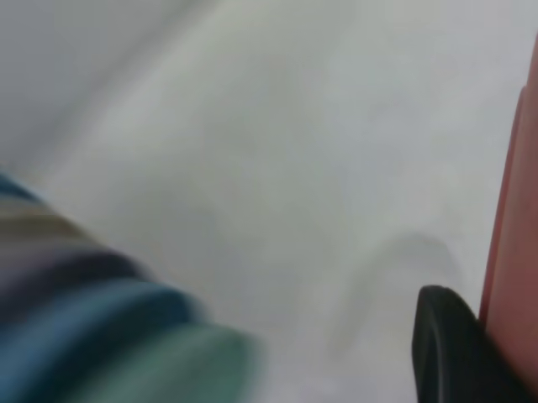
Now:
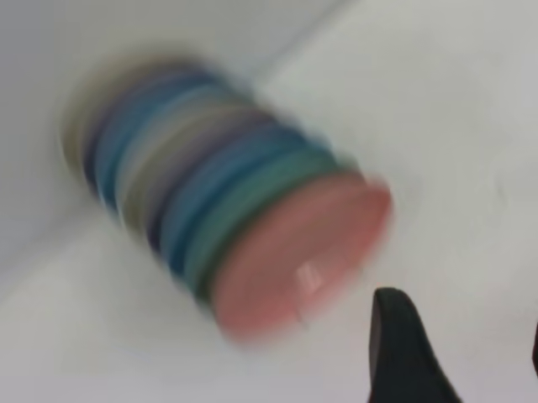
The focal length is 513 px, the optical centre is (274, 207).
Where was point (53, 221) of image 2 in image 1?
out of view
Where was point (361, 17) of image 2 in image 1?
[234, 55]
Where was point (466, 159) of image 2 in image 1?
[401, 265]
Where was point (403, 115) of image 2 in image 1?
[306, 200]
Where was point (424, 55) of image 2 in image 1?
[324, 110]
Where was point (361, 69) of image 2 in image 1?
[239, 131]
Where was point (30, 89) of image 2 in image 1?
out of view
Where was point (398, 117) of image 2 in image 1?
[298, 204]
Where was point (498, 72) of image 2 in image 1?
[427, 133]
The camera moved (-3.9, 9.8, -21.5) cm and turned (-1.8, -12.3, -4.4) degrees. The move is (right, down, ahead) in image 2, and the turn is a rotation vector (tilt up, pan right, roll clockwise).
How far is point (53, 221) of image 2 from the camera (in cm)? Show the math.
Same point in image 1: out of view, so can't triangulate
Depth by eye: about 60.9 cm
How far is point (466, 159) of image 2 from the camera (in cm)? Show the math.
Same point in image 1: (401, 265)
Lens distortion: small
With the camera's turn undone = (401, 265) rotated by (1.8, 12.3, 4.4) degrees = (521, 267)
Parallax in y = 267 - 159 = 108 px
Pixels from centre = 267 - 207 = 60 px
Depth = (focal length * move down - pixels from centre * move ahead) / parallax = (513 * 9.8 - 60 * (-21.5)) / 108 = (5027.4 - (-1290)) / 108 = 6317.4 / 108 = 58.5 cm
